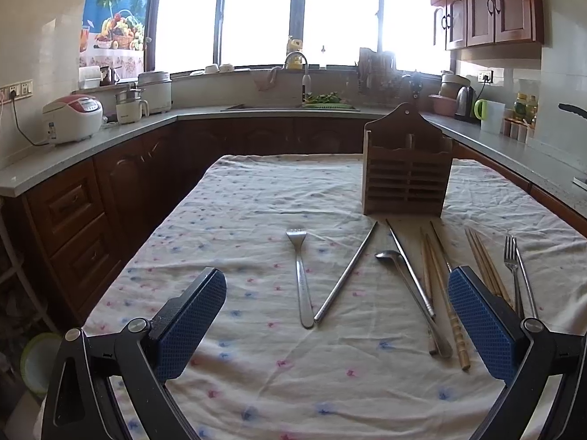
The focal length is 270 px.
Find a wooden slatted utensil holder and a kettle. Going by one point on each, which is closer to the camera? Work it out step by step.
Wooden slatted utensil holder: pixel (407, 156), depth ~ 42.0 cm
Kettle: pixel (466, 98), depth ~ 145.4 cm
Comparison: 42.0 < 145.4
Closer to the camera: wooden slatted utensil holder
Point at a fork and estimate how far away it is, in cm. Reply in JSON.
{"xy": [297, 236], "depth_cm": 36.3}
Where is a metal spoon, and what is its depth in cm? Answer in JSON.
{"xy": [392, 255], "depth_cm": 33.6}
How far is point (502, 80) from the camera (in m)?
1.38
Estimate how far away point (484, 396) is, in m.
0.15
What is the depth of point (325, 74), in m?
1.83
